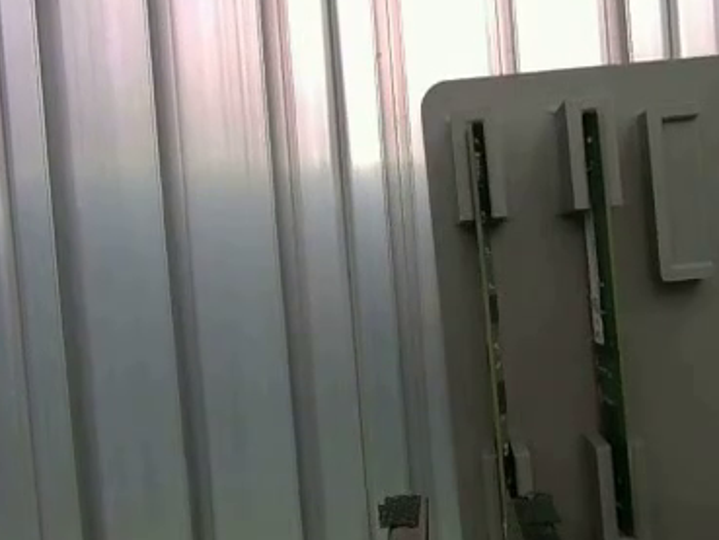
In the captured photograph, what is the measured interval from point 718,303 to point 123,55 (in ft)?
0.737

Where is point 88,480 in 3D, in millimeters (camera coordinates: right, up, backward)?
(-96, -76, -284)

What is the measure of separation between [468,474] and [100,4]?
8.26 inches

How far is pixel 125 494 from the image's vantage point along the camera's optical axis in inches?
11.12

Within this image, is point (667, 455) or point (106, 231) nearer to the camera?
point (667, 455)

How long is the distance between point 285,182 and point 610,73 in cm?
11.9

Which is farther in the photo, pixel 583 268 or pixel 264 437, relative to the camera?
pixel 264 437

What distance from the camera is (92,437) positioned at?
0.931 ft

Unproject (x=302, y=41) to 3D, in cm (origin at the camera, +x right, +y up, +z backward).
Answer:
(-1.9, 8.0, -27.5)

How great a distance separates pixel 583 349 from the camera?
25.4cm

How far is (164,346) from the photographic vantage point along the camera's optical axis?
28.1 cm

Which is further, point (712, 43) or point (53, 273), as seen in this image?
point (53, 273)

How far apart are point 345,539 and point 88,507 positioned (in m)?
0.093

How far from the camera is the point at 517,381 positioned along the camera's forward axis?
0.257 meters

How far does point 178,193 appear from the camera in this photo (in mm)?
281

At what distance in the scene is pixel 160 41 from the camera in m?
0.282

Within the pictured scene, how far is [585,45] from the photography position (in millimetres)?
263

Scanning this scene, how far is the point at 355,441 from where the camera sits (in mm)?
273

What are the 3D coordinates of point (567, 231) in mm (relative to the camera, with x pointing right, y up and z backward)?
(71, 13, -255)

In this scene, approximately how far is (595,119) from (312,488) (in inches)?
6.26

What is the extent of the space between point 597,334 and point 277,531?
132 millimetres
